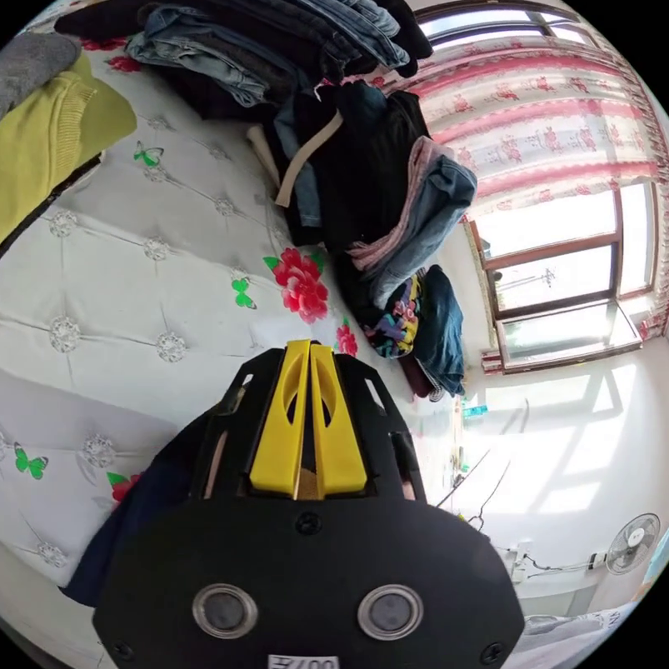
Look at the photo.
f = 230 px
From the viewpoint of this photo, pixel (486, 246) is 175.4 cm away.
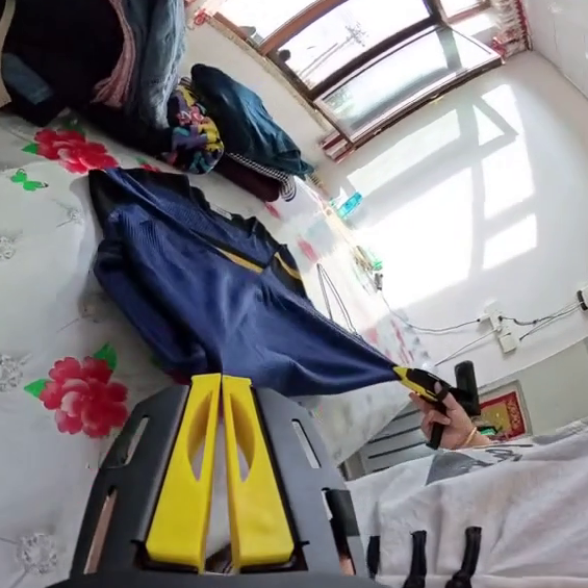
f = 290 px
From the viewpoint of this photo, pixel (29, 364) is 17.3 cm away.
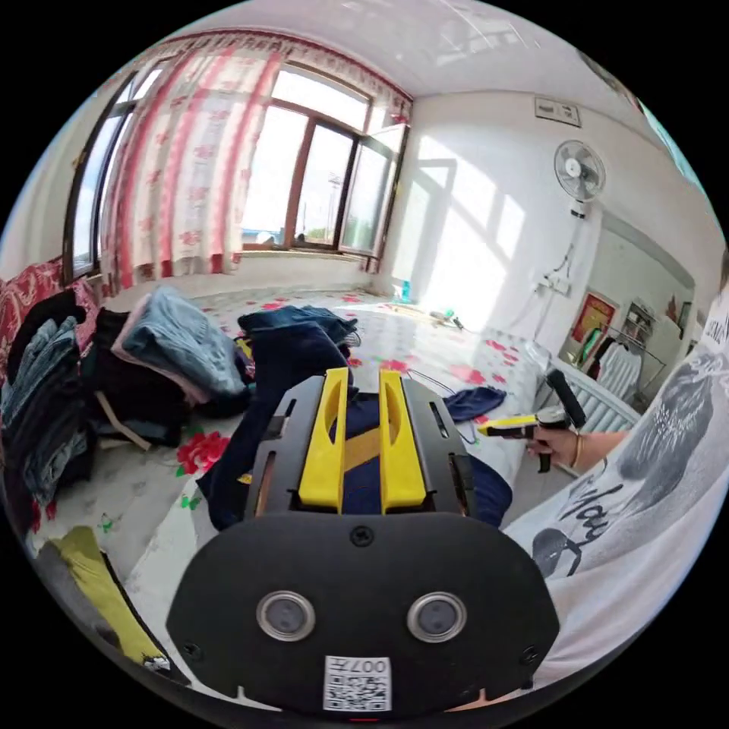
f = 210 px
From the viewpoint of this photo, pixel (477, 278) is 169.5 cm away.
